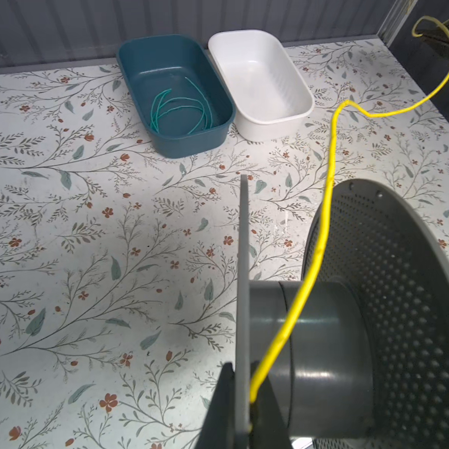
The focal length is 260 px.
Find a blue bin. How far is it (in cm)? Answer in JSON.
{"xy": [163, 59], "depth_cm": 53.9}
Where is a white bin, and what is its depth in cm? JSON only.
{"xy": [268, 88], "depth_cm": 59.3}
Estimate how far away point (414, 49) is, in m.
0.753
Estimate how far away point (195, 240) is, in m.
0.420
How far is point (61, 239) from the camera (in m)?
0.385
